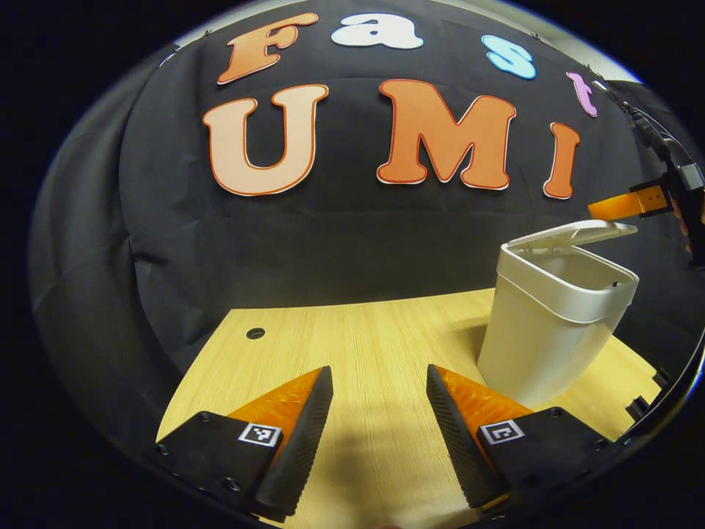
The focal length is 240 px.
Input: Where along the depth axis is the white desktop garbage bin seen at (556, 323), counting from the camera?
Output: It's roughly 195mm from the lens.
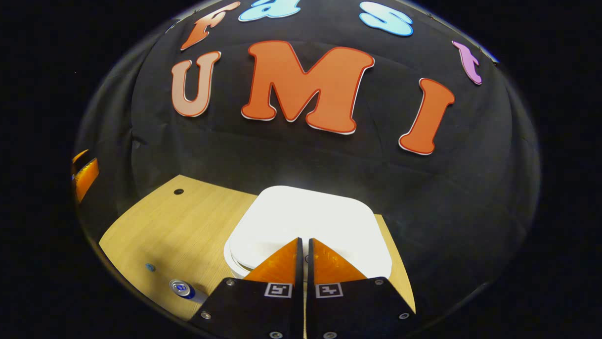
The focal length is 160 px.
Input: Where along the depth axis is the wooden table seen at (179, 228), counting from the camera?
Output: It's roughly 338mm from the lens.
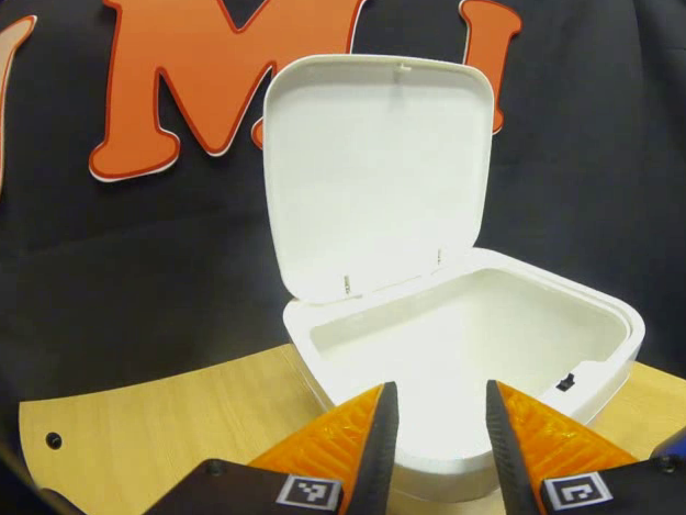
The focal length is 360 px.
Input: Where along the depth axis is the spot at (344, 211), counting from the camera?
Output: It's roughly 251mm from the lens.
